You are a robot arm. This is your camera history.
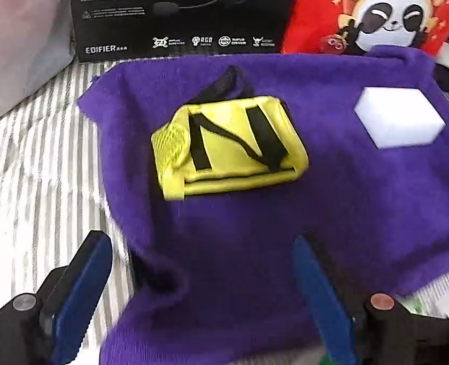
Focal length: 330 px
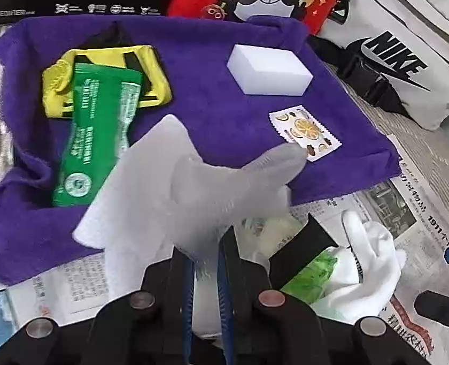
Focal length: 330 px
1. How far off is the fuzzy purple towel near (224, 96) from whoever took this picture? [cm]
~31.4 centimeters
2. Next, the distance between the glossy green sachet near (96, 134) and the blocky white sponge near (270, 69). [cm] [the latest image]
~18.6 centimeters
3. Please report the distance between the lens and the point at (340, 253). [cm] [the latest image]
~23.6 centimeters
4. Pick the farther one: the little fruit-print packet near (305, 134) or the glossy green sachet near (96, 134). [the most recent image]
The little fruit-print packet
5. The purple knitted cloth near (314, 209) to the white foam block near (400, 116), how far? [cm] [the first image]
~12.0 centimeters
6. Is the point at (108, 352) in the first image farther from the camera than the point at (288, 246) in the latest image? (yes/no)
No
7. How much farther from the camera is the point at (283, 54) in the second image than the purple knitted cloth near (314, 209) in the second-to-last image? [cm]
11.6 centimeters
